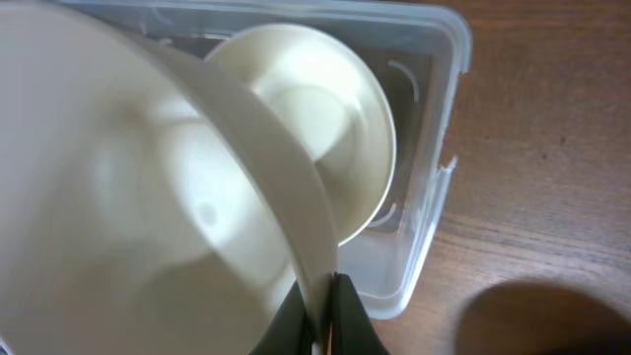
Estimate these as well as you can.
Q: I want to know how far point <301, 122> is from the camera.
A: 10.5 inches.
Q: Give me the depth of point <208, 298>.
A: 6.4 inches.
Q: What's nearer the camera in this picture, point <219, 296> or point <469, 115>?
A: Point <219, 296>.
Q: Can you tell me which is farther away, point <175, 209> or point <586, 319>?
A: Point <586, 319>.
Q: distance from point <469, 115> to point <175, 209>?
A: 8.8 inches.
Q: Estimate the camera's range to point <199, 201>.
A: 6.2 inches.
